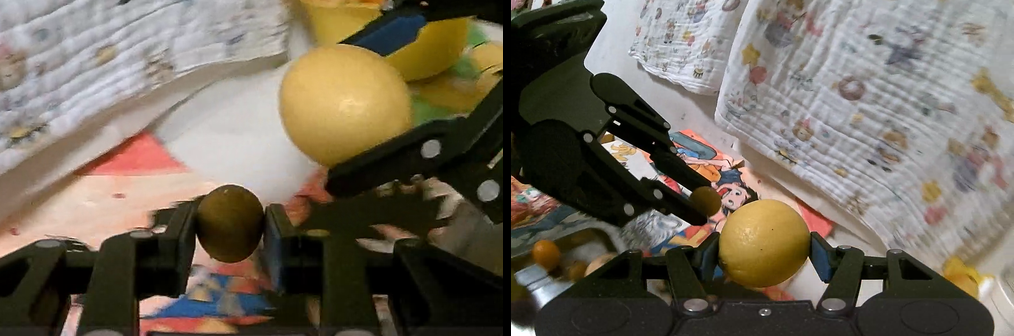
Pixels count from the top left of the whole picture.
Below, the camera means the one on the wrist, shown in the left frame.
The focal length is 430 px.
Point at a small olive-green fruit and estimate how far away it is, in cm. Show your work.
Pixel: (229, 221)
Opposite edges: (228, 185), (231, 262)
Apparent size = √((231 − 228)² + (262 − 185)²) = 77 px
True size ≈ 3.0 cm
Distance = focal length × true size ÷ apparent size = 430 × 3.0 ÷ 77 = 16.8 cm
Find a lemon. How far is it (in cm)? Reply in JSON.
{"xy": [344, 104], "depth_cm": 16.1}
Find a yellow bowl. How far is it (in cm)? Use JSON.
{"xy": [346, 17], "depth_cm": 37.3}
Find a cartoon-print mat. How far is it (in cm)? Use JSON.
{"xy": [132, 174], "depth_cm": 36.2}
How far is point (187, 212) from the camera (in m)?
0.143
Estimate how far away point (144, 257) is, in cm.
10.8
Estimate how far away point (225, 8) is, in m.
0.376
